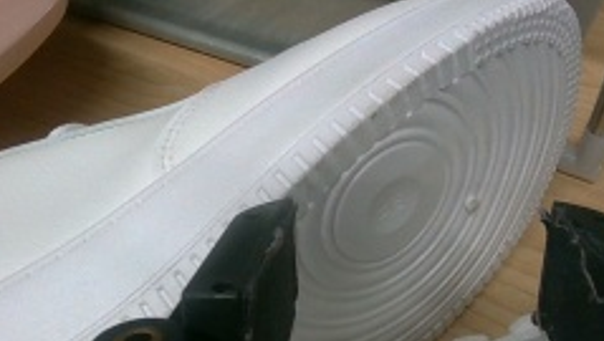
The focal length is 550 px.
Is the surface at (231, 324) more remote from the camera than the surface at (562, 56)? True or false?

false

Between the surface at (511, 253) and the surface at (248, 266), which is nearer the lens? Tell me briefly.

Pretty sure it's the surface at (248, 266).

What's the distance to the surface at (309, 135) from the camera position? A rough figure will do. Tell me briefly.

The camera is 11 cm from the surface at (309, 135).

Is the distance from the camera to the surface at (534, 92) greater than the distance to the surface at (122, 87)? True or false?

false

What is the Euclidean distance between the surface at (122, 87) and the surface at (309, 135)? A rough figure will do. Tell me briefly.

roughly 23 cm

